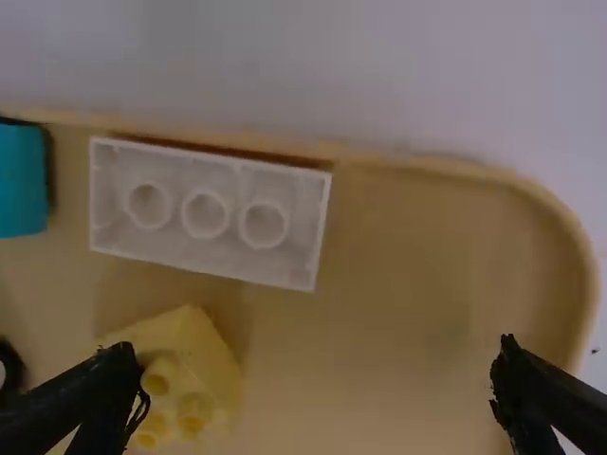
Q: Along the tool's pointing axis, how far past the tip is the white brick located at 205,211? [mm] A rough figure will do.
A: 20 mm
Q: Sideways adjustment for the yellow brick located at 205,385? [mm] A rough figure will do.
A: Left by 30 mm
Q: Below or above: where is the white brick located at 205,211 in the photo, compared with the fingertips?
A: Above
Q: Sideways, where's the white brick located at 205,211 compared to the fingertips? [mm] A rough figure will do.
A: Left by 28 mm
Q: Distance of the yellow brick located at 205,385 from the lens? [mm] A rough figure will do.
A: 101 mm
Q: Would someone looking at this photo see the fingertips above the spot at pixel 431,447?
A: Yes
